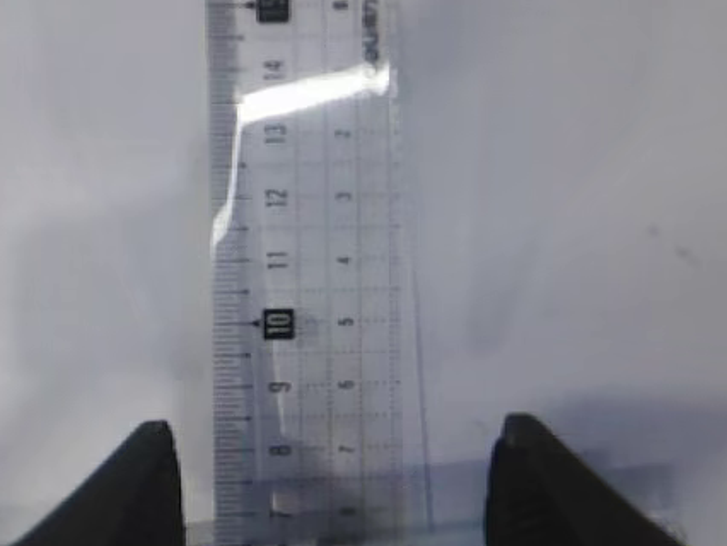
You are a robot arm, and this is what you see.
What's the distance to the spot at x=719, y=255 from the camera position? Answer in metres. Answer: 0.144 m
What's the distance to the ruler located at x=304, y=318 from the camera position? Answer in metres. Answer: 0.136 m
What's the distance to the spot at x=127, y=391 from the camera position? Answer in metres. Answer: 0.138 m
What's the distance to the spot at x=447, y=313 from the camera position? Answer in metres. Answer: 0.141 m
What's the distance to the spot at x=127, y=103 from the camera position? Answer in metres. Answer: 0.132 m
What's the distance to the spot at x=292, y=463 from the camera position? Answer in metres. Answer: 0.138 m
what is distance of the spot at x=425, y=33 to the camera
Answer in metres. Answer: 0.135 m
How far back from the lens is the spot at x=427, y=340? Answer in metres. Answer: 0.141 m
